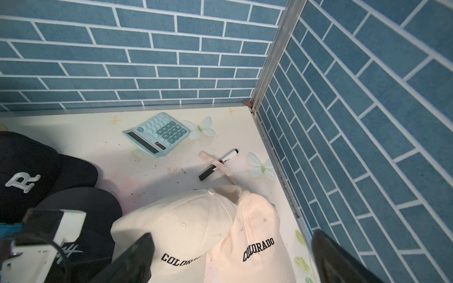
fingertips to the marker seen at column 230, row 154, forward component along the gripper's axis only? Use inches.
=> 15.3in.
How far apart are the fingertips and the loose strap seen at column 226, row 172? Use inches.
=> 15.1in.
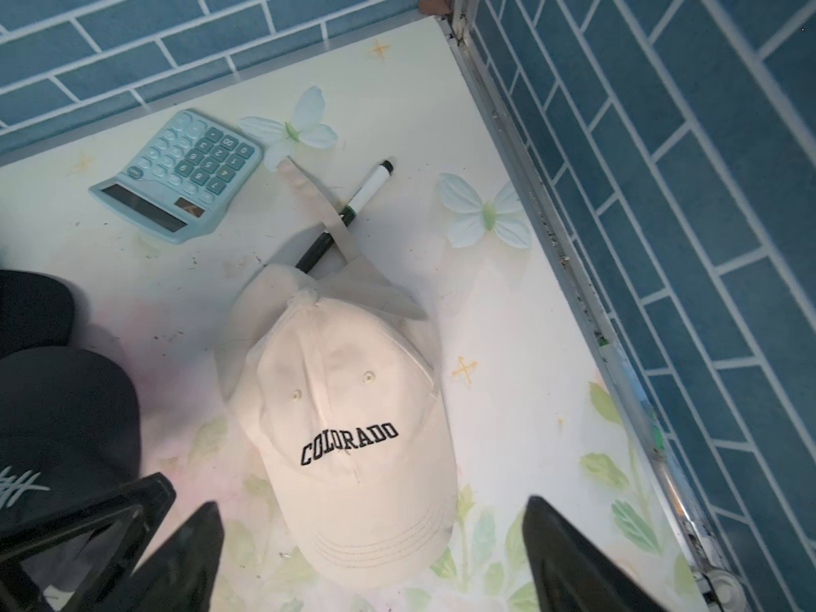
fingertips to the cream COLORADO baseball cap seen at column 347, row 424, forward component along the gripper's axis only? Use inches.
=> 5.5in.
How far apart are the fingertips and the marker seen at column 367, row 184? Use inches.
=> 13.5in.
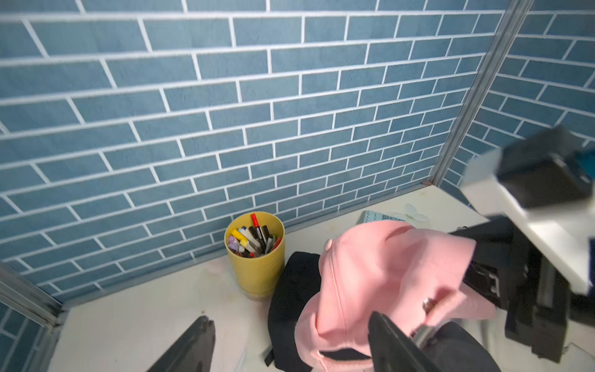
fingertips to the pink strap seen at column 447, row 298, forward component along the gripper's axis only? Use inches.
=> 1.7in.
How far apart are the fingertips and the small silver buckle seen at column 427, row 302? Use inches.
=> 4.6in.
